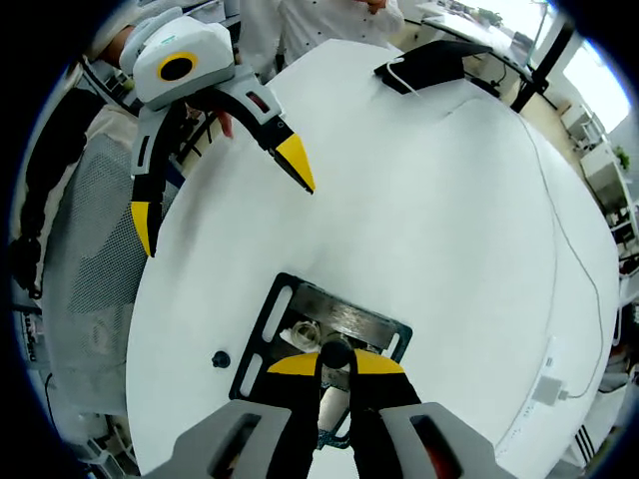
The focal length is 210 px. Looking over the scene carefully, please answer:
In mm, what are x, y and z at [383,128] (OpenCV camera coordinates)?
(67, -159, 230)

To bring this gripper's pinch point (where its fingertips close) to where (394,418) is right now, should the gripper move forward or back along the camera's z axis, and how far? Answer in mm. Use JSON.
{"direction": "back", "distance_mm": 78}

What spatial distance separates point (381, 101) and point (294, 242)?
241 mm

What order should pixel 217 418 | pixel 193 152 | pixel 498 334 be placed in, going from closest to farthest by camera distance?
pixel 217 418, pixel 498 334, pixel 193 152

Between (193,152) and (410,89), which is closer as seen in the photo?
(410,89)

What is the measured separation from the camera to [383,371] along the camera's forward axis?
8.0cm

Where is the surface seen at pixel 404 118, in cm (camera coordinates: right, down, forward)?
(10.1, -18.5, 23.5)

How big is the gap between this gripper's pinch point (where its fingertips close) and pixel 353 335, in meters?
0.019

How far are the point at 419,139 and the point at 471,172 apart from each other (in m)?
0.081

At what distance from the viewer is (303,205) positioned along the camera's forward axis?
0.209 meters

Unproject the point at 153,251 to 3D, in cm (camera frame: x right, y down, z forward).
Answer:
(-15.3, -0.1, 13.5)

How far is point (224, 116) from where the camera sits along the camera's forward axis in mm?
160

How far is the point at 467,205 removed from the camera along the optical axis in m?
0.207

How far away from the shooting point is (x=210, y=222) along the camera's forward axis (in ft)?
0.682

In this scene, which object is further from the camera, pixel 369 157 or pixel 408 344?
pixel 369 157

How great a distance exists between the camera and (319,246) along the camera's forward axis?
0.199 m

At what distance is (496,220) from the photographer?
7.98 inches

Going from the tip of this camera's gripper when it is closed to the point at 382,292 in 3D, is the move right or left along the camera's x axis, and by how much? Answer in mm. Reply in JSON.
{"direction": "right", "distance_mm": 44}

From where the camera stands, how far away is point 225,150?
0.229m

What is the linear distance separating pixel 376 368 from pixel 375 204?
162 millimetres

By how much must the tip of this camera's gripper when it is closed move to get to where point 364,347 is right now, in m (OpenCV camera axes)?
(0.020, 0.005, 0.013)

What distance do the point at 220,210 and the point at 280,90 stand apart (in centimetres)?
21.7

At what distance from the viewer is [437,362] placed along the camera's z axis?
17.3 centimetres

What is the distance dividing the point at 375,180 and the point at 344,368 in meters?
0.182

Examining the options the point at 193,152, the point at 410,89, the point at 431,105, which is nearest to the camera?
the point at 410,89

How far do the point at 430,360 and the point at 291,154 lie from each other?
0.225 m
